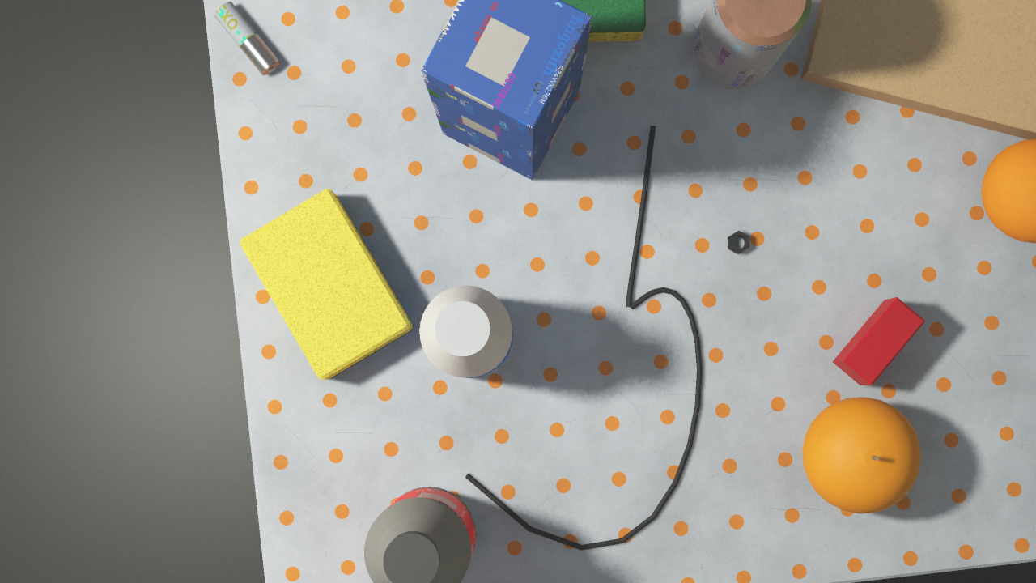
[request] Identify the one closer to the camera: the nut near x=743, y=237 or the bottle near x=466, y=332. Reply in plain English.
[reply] The bottle is nearer the lens.
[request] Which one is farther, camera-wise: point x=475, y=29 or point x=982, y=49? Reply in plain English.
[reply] Point x=982, y=49.
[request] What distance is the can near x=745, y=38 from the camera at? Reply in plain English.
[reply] Looks like 33.5 inches.
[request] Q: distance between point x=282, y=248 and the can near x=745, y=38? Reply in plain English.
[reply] That's roughly 12.2 inches.
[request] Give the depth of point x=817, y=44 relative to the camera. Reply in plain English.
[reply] 37.8 inches or so.
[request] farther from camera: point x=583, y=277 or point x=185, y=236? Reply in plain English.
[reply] Point x=185, y=236 is more distant.
